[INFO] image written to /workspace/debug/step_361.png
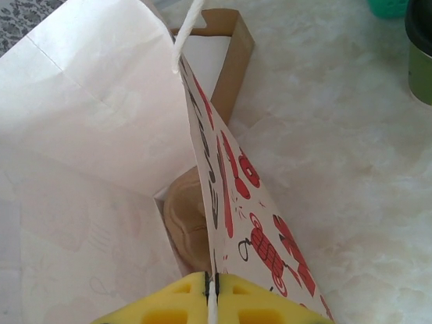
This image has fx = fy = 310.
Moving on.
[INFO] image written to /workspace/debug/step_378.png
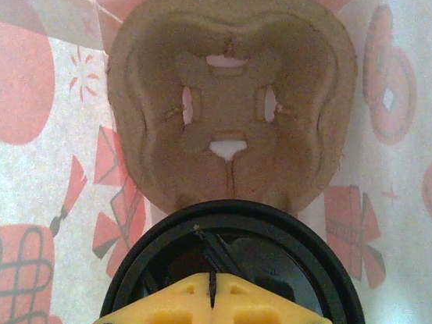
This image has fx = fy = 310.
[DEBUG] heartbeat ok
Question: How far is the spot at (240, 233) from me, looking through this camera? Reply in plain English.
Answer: Estimated at 107 millimetres.

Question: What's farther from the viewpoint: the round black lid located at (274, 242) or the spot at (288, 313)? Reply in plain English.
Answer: The more distant is the round black lid located at (274, 242).

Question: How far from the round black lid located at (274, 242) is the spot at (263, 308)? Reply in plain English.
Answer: roughly 39 millimetres

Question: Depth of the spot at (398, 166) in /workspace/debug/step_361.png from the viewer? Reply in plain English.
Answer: 301 millimetres from the camera.

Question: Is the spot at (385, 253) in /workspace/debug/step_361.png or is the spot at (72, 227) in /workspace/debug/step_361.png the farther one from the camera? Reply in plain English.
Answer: The spot at (385, 253) in /workspace/debug/step_361.png is farther.

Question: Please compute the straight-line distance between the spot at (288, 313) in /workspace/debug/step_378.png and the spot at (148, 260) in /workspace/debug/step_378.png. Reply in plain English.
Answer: Approximately 54 millimetres.

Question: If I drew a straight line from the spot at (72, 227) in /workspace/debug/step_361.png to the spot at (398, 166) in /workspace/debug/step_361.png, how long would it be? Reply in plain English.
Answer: I'd say 301 millimetres.

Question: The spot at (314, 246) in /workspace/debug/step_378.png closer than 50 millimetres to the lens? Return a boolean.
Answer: false

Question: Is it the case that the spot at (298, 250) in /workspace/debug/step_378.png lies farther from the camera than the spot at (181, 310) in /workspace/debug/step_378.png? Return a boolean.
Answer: true

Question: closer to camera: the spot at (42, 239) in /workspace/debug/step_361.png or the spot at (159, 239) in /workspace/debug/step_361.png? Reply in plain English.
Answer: It's the spot at (42, 239) in /workspace/debug/step_361.png.

